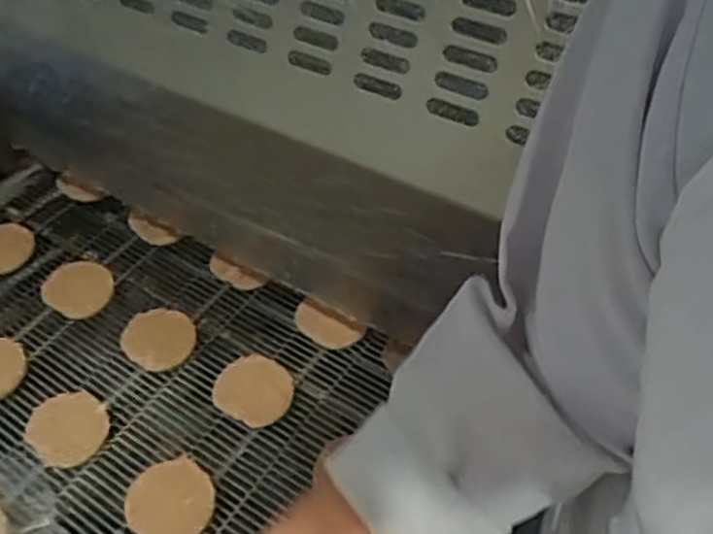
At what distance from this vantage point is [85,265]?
750 millimetres

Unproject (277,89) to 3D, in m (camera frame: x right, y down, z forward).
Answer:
(-0.060, -0.134, 0.542)

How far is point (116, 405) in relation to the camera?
640 mm

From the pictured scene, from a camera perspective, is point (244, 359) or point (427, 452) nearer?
point (427, 452)

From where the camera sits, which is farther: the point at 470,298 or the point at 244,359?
the point at 244,359

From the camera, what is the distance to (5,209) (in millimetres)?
817

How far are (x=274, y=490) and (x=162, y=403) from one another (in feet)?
0.436

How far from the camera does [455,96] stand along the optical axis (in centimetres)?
48.0

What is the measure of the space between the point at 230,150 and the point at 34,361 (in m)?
0.280

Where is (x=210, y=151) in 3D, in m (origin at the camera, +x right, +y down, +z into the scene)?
(-0.125, -0.099, 0.615)

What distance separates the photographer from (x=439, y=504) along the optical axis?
1.284 ft

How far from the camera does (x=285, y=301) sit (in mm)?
711

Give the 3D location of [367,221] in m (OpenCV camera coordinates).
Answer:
(0.009, -0.035, 0.550)

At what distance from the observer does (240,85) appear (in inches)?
21.70

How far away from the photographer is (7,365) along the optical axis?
2.160ft

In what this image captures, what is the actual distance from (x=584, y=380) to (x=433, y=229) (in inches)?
7.64

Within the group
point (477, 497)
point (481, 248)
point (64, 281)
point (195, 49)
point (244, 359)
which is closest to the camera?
point (477, 497)

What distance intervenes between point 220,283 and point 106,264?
0.127m

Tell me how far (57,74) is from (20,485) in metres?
0.366

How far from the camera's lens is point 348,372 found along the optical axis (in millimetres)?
660

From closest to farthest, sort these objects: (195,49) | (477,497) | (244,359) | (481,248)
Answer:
(477,497), (481,248), (195,49), (244,359)

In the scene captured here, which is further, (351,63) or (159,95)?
(159,95)

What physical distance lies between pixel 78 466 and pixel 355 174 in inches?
13.44
